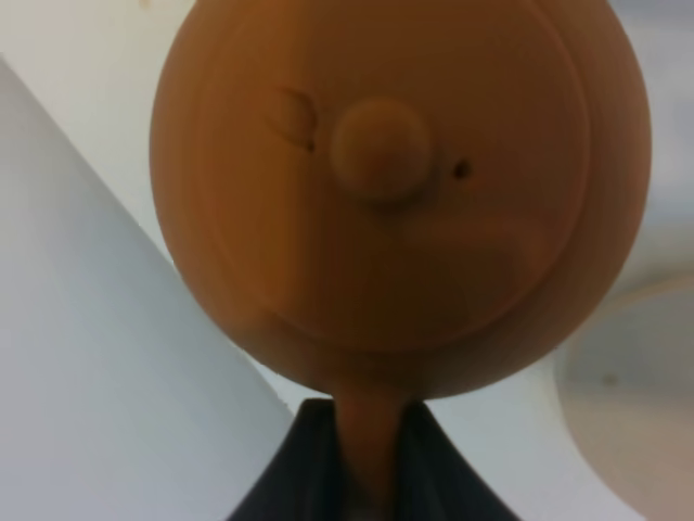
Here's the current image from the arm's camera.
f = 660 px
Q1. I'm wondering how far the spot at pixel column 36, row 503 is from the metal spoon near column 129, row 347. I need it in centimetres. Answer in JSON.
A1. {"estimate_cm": null}

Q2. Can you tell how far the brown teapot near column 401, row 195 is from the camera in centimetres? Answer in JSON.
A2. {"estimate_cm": 9.2}

